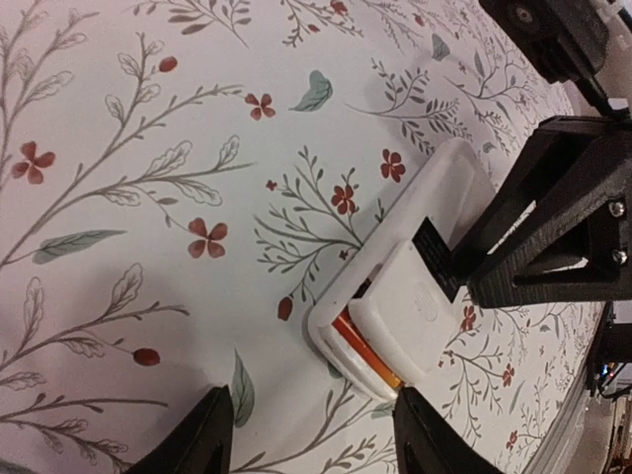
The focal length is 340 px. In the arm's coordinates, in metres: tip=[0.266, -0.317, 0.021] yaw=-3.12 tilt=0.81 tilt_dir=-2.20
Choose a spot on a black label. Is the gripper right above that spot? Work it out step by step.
Black label: pixel (429, 242)
Where the gripper would land: (283, 390)
Offset right in the picture: about 0.057 m
Offset up in the picture: about 0.055 m
Picture right, in the arm's axes = (cos(yaw), sin(yaw)) = (cos(-3.12), sin(-3.12)) = (-1.000, -0.022)
Picture up, in the arm's axes = (-sin(yaw), cos(yaw)) = (0.022, -1.000)
Move = offset right * picture right + offset up * picture up = 0.057 * (-1.000, -0.022) + 0.055 * (0.022, -1.000) = (-0.056, -0.056) m
New position = tip + move = (0.266, -0.317) + (-0.056, -0.056) = (0.210, -0.373) m
Length of the move = sqrt((-0.056)^2 + (-0.056)^2) = 0.079 m
Lined up (within 0.02 m)? 0.079 >= 0.02, so no
